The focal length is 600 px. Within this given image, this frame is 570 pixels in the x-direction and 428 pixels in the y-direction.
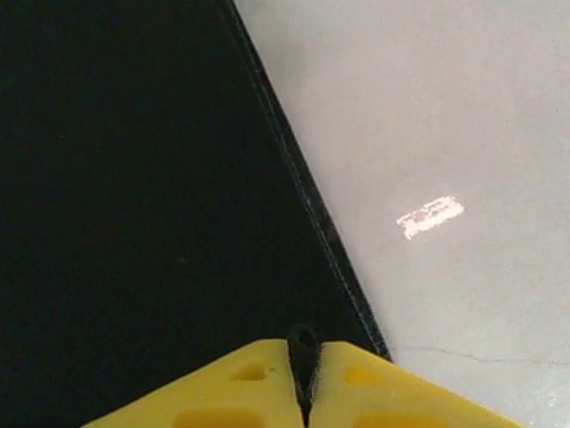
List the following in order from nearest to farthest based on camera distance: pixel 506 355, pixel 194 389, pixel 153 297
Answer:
pixel 194 389 → pixel 153 297 → pixel 506 355

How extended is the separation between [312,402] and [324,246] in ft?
0.343

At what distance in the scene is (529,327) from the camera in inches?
7.89

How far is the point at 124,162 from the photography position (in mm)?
164

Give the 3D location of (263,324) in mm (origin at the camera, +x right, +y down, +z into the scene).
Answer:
(-6, 33, 185)

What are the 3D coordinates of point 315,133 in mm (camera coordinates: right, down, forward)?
(9, -22, 165)

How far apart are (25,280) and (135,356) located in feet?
0.129

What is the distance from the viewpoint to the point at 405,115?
16.7cm

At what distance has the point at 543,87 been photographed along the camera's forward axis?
168mm

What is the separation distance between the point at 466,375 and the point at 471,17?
117 millimetres

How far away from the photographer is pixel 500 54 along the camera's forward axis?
0.163 m

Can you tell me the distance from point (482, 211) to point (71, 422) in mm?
141

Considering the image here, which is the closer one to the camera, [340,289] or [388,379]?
[388,379]

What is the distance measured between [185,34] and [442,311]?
11.6 centimetres

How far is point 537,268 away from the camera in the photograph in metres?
0.192

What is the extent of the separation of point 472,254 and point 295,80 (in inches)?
3.10

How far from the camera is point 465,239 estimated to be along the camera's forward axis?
184mm

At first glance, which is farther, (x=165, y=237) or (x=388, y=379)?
(x=165, y=237)

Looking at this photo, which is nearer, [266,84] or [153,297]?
[266,84]

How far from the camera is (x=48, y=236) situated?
0.170 meters

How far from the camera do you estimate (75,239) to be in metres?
0.171

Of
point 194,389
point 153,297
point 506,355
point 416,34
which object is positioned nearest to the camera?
point 194,389

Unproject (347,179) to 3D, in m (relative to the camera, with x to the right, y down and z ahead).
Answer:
(0.018, -0.010, 0.172)
